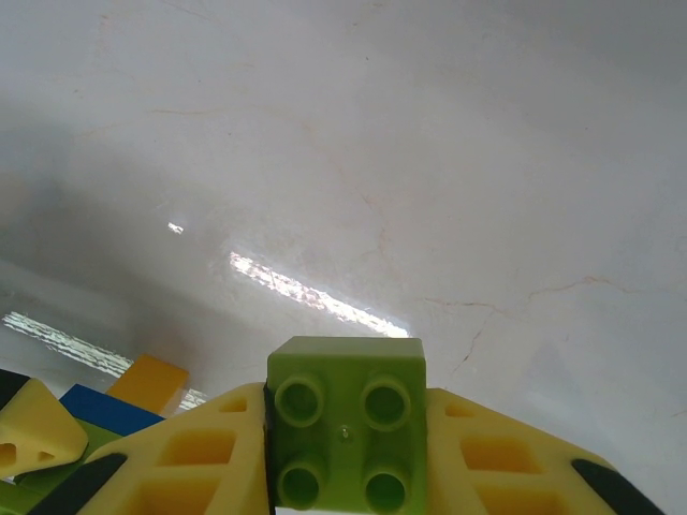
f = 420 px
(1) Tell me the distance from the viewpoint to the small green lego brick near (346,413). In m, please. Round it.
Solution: About 0.08 meters from the camera.
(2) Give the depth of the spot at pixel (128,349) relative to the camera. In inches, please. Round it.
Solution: That's 10 inches.
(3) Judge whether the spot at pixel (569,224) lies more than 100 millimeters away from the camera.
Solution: Yes
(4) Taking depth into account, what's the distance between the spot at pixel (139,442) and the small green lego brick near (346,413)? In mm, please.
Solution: Close to 36 millimeters.
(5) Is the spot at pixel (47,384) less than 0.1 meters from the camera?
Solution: No
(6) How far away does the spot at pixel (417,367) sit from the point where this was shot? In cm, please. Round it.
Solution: That's 8 centimeters.
